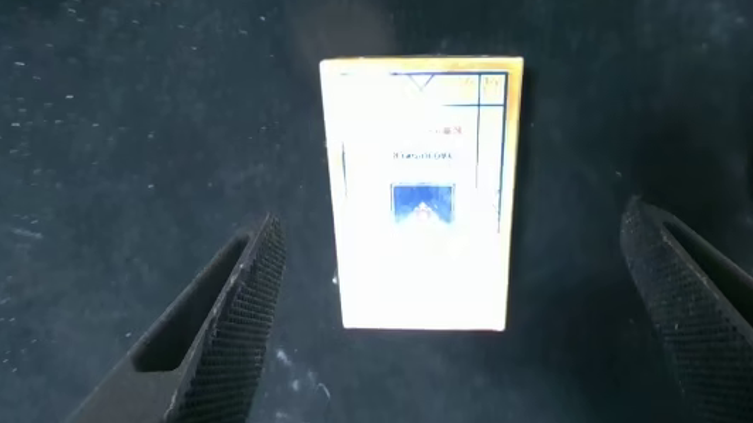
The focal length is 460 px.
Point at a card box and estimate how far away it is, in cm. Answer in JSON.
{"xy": [423, 194], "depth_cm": 15.1}
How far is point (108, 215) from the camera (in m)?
0.180
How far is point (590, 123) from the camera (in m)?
0.156
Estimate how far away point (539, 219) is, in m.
0.171
